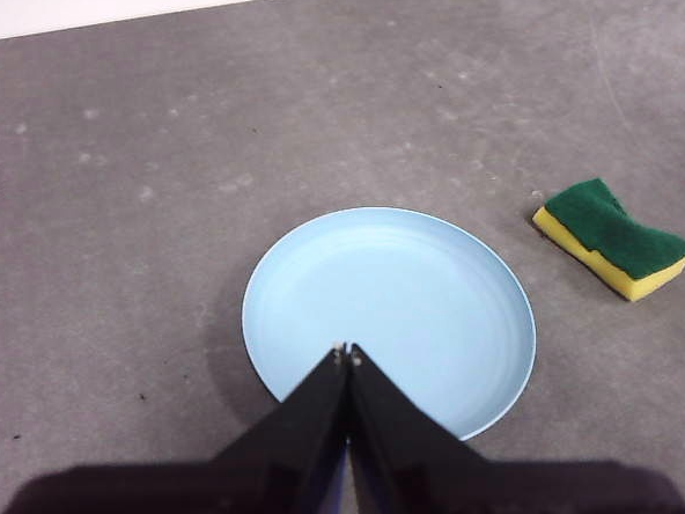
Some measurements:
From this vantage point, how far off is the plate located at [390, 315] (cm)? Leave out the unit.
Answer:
38.7
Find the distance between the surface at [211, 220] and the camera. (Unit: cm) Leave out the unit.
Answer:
44.9
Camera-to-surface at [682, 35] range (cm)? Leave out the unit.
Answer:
75.1
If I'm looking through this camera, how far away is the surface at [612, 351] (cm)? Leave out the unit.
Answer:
38.3
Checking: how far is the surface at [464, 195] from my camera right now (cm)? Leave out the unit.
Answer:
49.1
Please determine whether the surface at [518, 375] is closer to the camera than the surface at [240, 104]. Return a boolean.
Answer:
True
